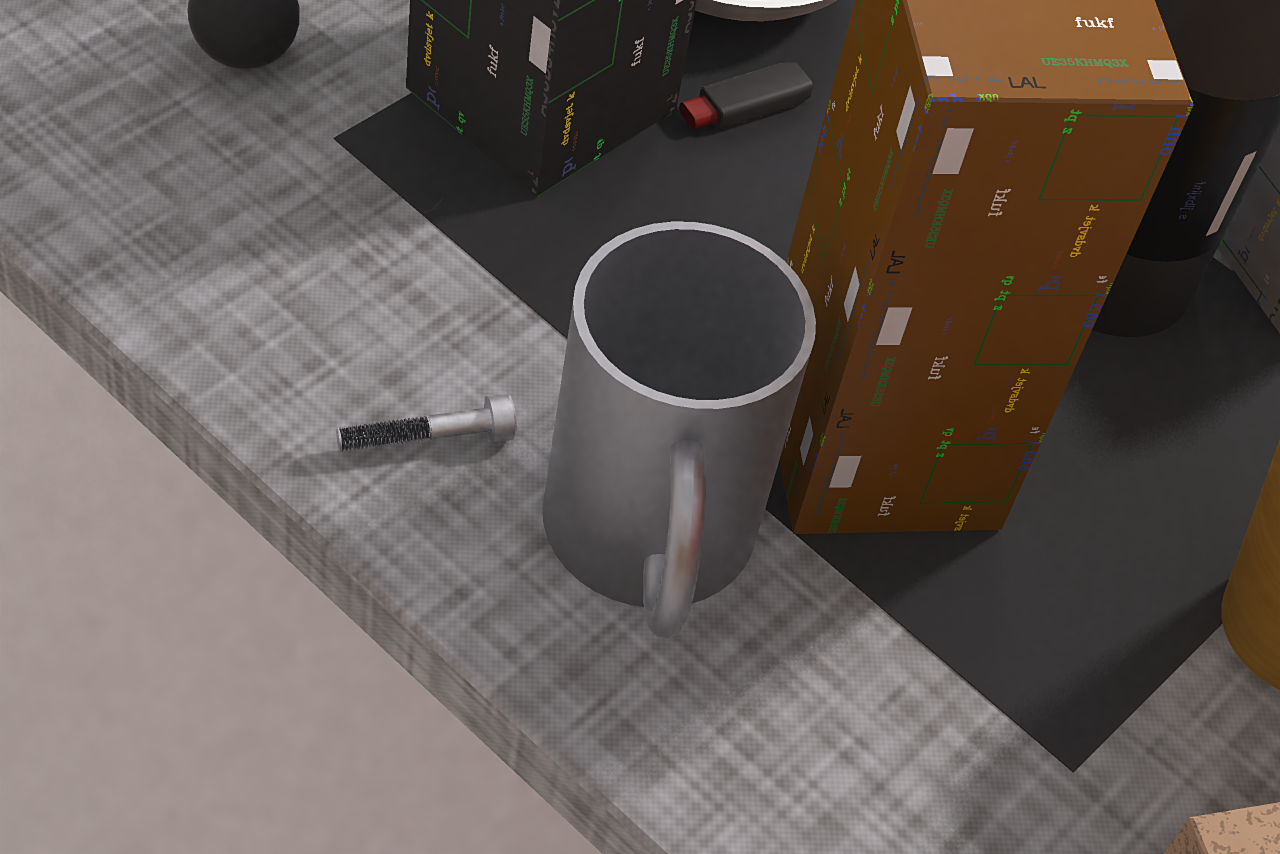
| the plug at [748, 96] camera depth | 78 centimeters. |
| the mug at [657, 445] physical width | 7 centimeters. |
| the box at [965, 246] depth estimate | 57 centimeters. |
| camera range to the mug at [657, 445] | 59 centimeters. |
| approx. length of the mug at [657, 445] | 12 centimeters. |
